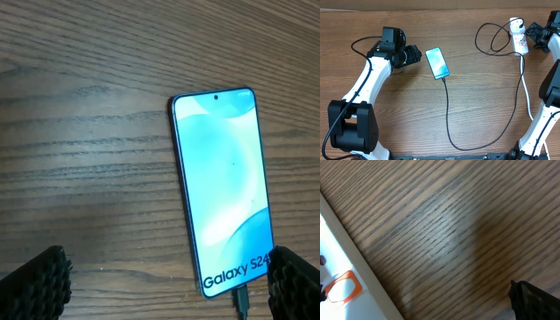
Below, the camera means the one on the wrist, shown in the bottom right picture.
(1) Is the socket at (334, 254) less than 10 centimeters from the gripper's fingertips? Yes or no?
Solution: yes
